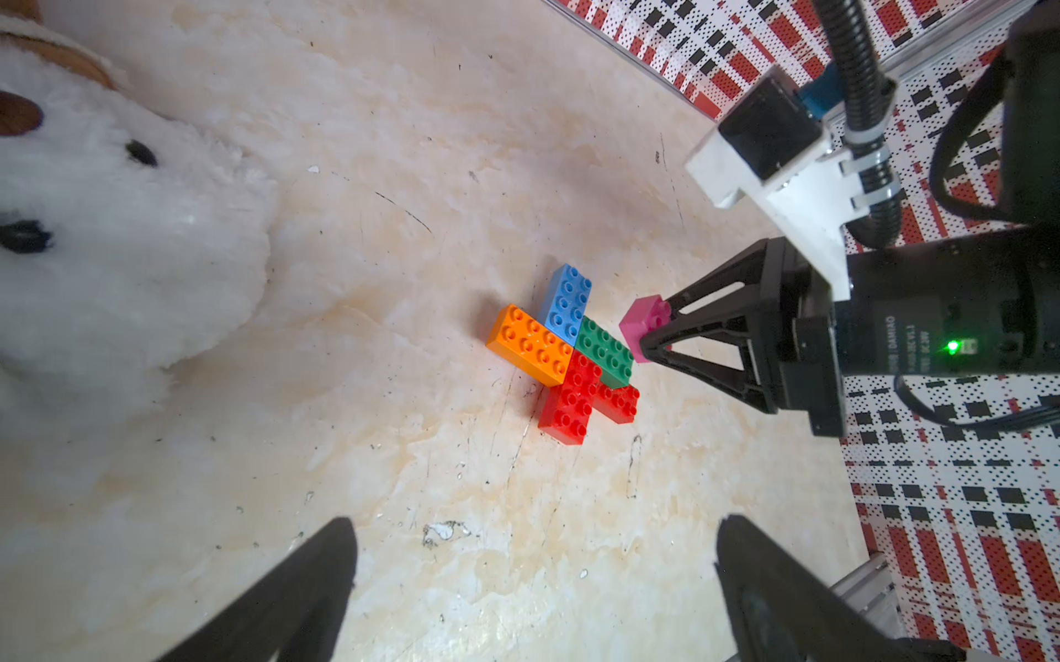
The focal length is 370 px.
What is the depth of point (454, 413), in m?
0.271
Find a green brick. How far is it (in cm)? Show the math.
Position in the image: (598, 343)
Edges: (580, 330), (629, 379)
Span in pixels = √((629 - 580)² + (379 - 330)²) = 69 px
Real span ≈ 5.9 cm
Depth = focal length × real span / span in pixels = 370 × 5.9 / 69 = 31.6 cm
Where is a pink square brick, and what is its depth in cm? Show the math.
Position in the image: (649, 311)
Edges: (630, 350), (657, 295)
Span in pixels = √((657 - 630)² + (350 - 295)²) = 61 px
Real span ≈ 4.0 cm
Depth = focal length × real span / span in pixels = 370 × 4.0 / 61 = 24.3 cm
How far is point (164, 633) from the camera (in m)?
0.170
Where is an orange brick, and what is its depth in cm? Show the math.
Position in the image: (520, 341)
Edges: (495, 322), (566, 369)
Span in pixels = √((566 - 495)² + (369 - 322)²) = 85 px
Real span ≈ 6.5 cm
Depth = focal length × real span / span in pixels = 370 × 6.5 / 85 = 28.3 cm
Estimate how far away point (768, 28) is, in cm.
59.6
